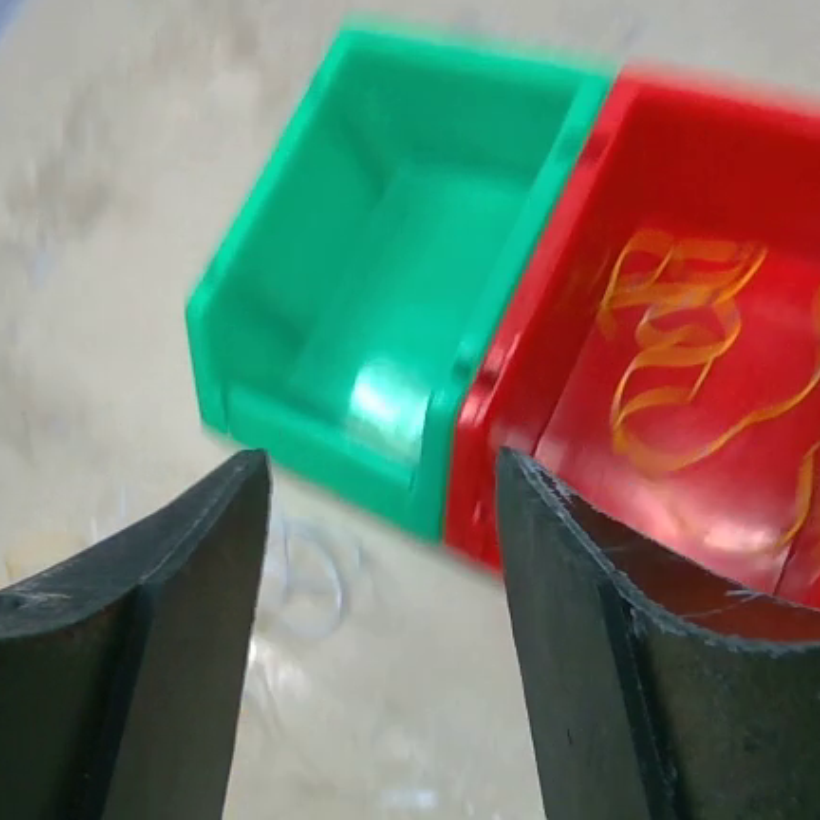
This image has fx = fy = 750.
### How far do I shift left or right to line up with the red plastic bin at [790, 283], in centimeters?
16.1 right

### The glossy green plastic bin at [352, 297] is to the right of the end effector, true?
no

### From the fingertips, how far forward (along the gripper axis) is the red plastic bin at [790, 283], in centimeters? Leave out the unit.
13.4

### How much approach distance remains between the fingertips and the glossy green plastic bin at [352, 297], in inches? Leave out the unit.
7.0

